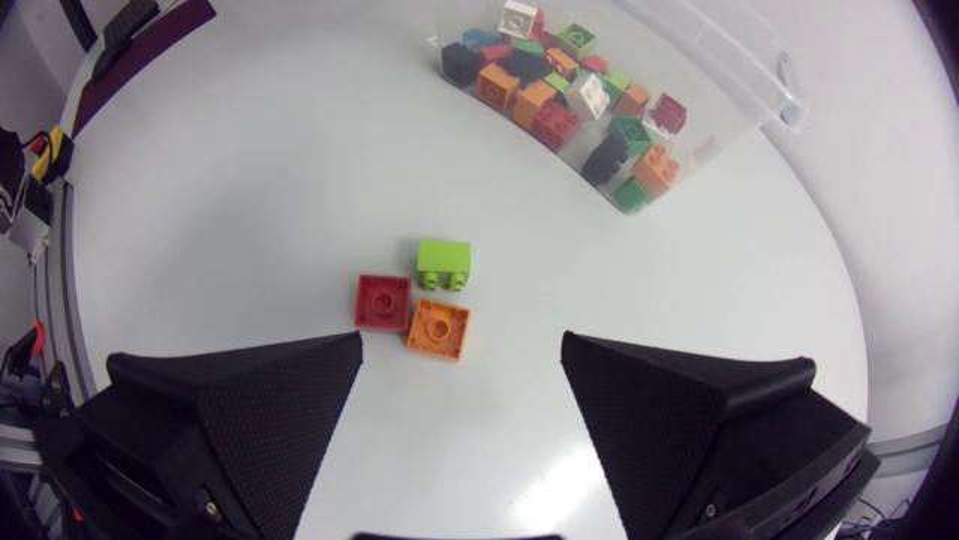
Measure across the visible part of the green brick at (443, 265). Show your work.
True size: about 3.1 cm
Opposite edges: (417, 265), (469, 265)
Size in pixels = 469 - 417 = 52 px
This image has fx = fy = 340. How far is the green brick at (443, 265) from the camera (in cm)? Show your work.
Depth = focal length * true size / size in pixels = 340 * 3.1 / 52 = 20.3 cm
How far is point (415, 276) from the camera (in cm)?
22.6
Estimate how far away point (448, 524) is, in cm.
16.7
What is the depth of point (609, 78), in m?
0.179
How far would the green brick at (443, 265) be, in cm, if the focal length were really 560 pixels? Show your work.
Depth = focal length * true size / size in pixels = 560 * 3.1 / 52 = 33.4 cm
